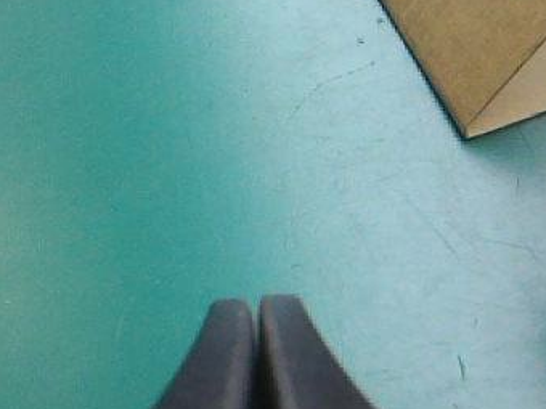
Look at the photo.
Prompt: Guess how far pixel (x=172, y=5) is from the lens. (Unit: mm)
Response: Approx. 353 mm

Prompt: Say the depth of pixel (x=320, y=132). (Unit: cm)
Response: Approx. 30.9 cm

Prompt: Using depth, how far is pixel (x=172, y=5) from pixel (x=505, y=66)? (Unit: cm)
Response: Approx. 15.3 cm

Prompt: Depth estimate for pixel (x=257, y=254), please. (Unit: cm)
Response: Approx. 28.7 cm

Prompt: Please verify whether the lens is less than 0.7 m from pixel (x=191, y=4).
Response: Yes

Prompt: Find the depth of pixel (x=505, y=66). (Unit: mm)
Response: Approx. 277 mm

